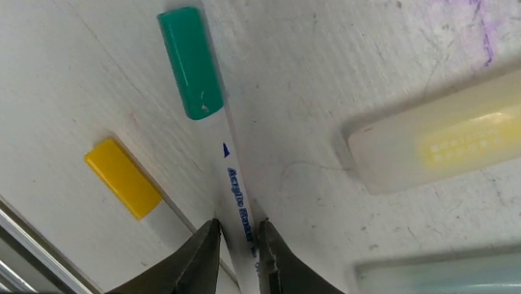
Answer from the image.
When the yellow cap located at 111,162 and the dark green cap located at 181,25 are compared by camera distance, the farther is the yellow cap.
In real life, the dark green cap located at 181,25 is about 3 cm long.
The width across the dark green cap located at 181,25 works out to 1 cm.
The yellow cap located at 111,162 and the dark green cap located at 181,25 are 6 cm apart.
